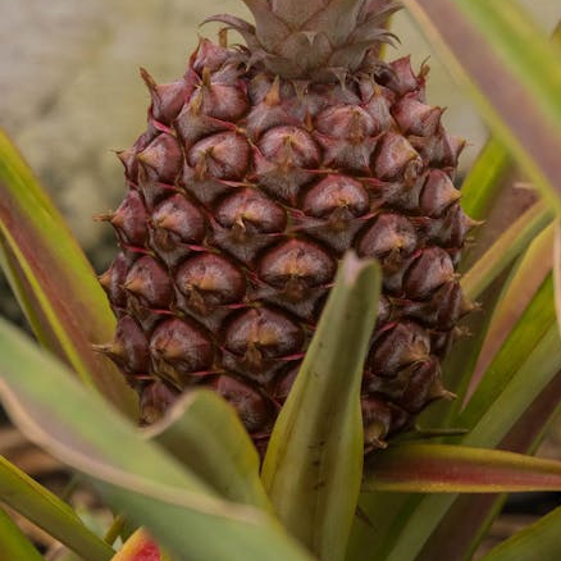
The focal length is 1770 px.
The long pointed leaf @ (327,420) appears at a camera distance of 52.7 centimetres.
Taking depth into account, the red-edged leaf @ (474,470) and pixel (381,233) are 8.4 centimetres apart.
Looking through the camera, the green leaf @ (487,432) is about 61.7 centimetres away.
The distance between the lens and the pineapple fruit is 56.9 centimetres.
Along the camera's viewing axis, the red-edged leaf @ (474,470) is 58.0 centimetres out.
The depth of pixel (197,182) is 57.2 centimetres.
